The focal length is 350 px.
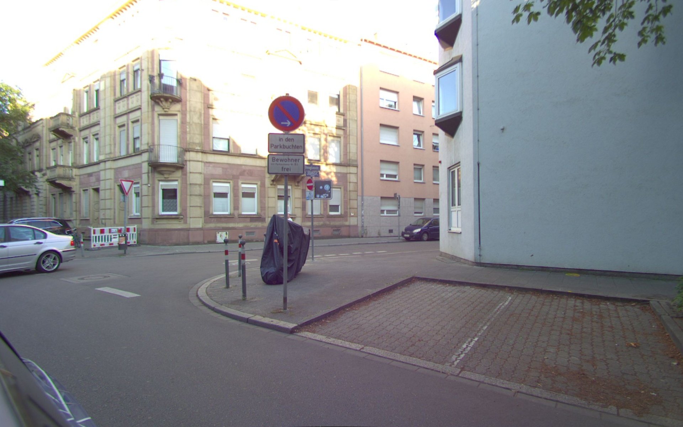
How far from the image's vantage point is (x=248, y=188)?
21646 millimetres

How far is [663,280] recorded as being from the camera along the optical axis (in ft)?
24.2

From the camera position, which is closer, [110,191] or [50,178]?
[110,191]

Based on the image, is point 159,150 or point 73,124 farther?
point 73,124

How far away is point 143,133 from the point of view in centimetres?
1977

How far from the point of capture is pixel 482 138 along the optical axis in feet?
31.4

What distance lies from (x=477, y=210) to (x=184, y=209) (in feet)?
51.5

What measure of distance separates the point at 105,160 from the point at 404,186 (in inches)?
823

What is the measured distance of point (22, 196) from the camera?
3234 cm

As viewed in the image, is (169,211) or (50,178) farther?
(50,178)

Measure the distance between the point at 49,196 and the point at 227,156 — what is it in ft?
61.2

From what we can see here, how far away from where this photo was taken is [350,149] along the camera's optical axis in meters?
25.4

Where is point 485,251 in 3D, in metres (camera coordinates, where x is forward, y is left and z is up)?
(9.51, -4.00, -1.01)

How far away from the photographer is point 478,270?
906 centimetres

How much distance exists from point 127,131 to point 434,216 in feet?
76.8

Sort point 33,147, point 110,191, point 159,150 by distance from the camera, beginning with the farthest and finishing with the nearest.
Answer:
point 33,147
point 110,191
point 159,150

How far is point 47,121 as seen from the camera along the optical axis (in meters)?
28.9

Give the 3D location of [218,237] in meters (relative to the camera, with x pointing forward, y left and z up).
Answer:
(20.26, 6.71, -1.42)

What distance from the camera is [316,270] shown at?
10.2 meters

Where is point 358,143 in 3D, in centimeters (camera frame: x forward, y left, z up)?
(2589, -165, 483)

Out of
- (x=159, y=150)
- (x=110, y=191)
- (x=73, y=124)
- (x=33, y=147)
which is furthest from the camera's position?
(x=33, y=147)

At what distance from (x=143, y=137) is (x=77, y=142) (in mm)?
9476

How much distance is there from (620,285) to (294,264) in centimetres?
674
